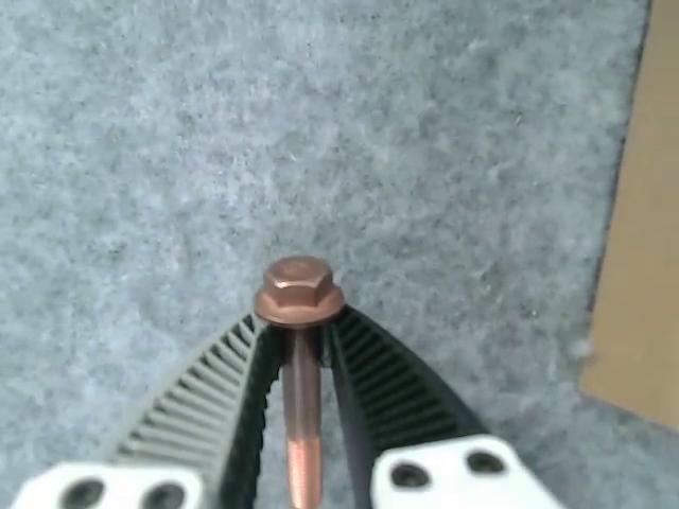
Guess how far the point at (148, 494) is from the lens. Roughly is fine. Its depth is about 0.07 m.
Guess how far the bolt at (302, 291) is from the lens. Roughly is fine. Its depth is about 0.11 m.
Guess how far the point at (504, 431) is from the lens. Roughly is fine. Its depth is about 0.14 m.
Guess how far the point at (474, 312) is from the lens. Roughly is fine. Its depth is about 0.14 m.
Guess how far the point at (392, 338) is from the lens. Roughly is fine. Its depth is about 0.11 m.
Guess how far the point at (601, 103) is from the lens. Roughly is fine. Its depth is about 0.14 m.
